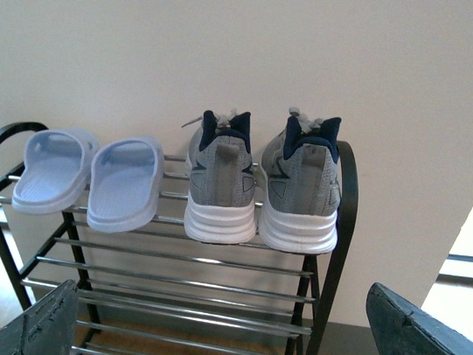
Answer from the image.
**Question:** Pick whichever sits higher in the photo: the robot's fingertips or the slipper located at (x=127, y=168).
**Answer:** The slipper located at (x=127, y=168)

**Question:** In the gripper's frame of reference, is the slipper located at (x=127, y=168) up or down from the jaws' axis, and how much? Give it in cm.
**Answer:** down by 12.6

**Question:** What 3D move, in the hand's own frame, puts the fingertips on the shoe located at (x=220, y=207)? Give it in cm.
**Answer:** right by 2.0, down by 11.5, forward by 25.8

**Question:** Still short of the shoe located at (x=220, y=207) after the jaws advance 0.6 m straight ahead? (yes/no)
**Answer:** No

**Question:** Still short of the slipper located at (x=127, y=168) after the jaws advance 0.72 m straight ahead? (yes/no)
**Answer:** No

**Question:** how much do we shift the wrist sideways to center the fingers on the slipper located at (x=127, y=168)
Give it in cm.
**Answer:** left by 10.6

